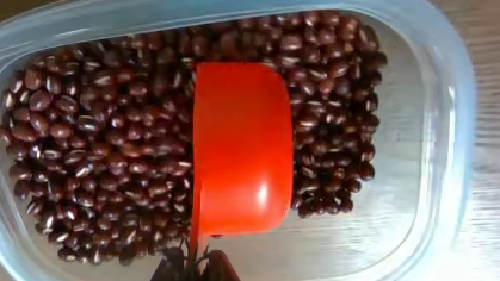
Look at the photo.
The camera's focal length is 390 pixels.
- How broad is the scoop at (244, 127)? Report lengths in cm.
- Around 3.1 centimeters.
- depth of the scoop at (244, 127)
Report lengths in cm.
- Around 11.8 centimeters.
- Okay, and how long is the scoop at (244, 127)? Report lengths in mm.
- Around 55 millimeters.
